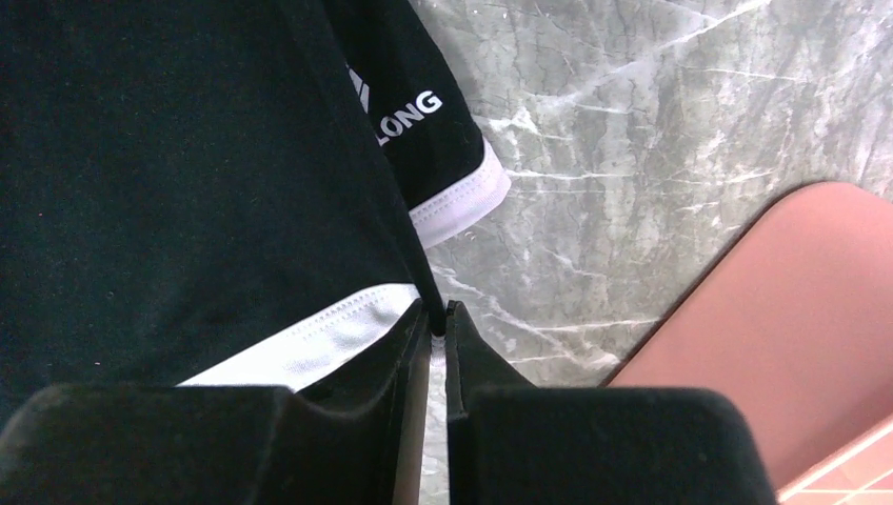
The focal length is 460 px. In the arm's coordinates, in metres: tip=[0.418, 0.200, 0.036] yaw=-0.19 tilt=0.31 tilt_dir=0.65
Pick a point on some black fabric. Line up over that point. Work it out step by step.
Black fabric: pixel (392, 53)
Where the gripper would land: (426, 263)
Offset right in the image: about -0.007 m
Offset up in the image: about 0.075 m
Image right, in the arm's axes = (cos(yaw), sin(yaw)) = (cos(-0.19), sin(-0.19)) = (0.982, -0.189)
Image up, in the arm's axes = (-sin(yaw), cos(yaw)) = (0.189, 0.982)
Move = offset right * image right + offset up * image up = -0.007 * (0.982, -0.189) + 0.075 * (0.189, 0.982) = (0.007, 0.075) m
Goal = tip + move = (0.418, 0.200) + (0.007, 0.075) = (0.425, 0.275) m
Distance to move = sqrt(0.007^2 + 0.075^2) = 0.075 m
Lined up already (within 0.02 m)? 0.075 >= 0.02, so no
